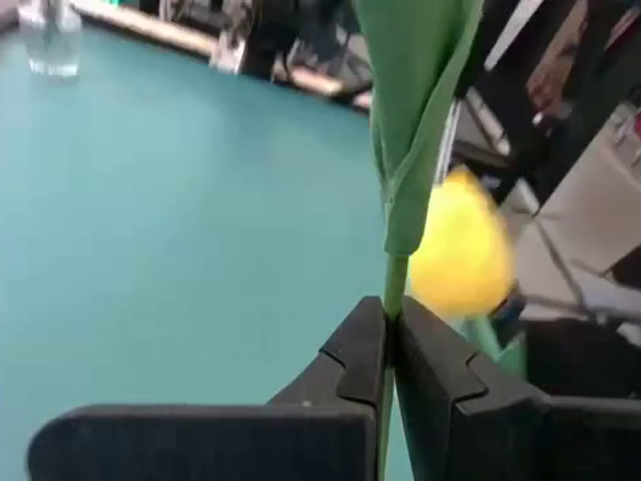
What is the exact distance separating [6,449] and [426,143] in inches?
14.68

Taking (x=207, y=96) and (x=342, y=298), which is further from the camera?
(x=207, y=96)

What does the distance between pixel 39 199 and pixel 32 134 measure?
12.1cm

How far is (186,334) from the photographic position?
42.0 centimetres

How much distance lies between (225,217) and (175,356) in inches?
7.97

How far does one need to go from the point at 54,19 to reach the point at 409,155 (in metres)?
0.71

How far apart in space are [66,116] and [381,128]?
0.63 meters

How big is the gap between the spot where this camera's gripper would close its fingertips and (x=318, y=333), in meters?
0.37

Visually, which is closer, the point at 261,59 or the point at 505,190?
the point at 261,59

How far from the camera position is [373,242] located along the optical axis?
61.0 centimetres

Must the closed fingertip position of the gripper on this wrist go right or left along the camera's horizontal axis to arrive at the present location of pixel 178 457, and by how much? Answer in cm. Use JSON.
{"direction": "left", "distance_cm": 2.9}

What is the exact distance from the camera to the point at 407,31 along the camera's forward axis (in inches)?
2.71

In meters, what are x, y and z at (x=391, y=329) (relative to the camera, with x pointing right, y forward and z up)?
(0.015, 0.090, -0.019)

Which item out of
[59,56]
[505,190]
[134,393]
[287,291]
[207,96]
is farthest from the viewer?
[505,190]

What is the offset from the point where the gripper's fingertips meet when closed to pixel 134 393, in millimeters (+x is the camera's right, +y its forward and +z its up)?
(-171, 258, -107)

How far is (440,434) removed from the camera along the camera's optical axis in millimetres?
65

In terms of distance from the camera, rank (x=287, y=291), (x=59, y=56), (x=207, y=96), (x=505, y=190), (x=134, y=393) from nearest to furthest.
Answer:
(x=134, y=393) < (x=287, y=291) < (x=59, y=56) < (x=207, y=96) < (x=505, y=190)

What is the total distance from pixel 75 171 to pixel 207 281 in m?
0.22

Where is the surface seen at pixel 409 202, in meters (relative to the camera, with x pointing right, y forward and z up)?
(0.018, 0.084, 0.007)

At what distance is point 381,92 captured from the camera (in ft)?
0.25

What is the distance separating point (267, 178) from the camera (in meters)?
0.64

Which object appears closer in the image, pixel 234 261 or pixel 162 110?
pixel 234 261

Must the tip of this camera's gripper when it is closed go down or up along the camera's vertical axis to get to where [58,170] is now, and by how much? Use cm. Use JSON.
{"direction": "up", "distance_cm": 10.1}

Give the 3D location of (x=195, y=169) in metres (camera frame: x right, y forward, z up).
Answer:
(-0.168, 0.601, 0.097)

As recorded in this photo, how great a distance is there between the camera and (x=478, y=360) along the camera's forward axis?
70 mm

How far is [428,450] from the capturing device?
0.07 m

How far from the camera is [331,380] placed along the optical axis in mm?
64
